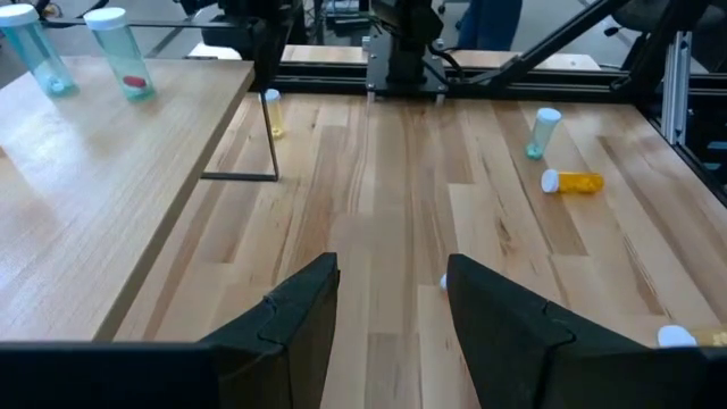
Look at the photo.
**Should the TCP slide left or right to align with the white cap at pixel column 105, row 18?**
left

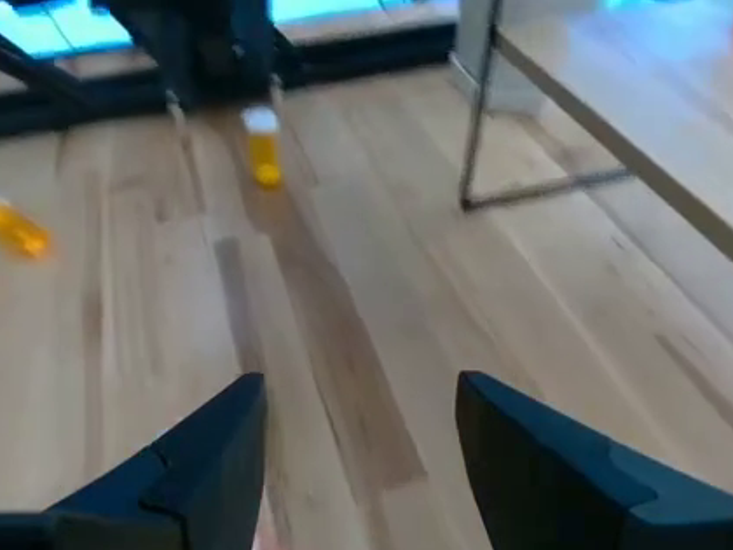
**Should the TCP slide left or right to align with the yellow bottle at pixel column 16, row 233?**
left

